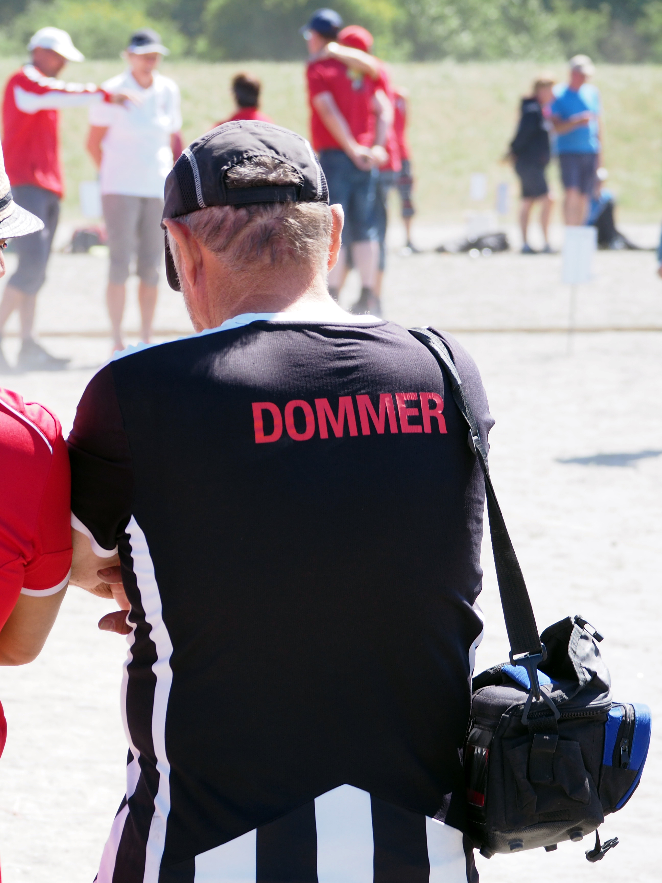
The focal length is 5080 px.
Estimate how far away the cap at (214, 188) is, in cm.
554.0
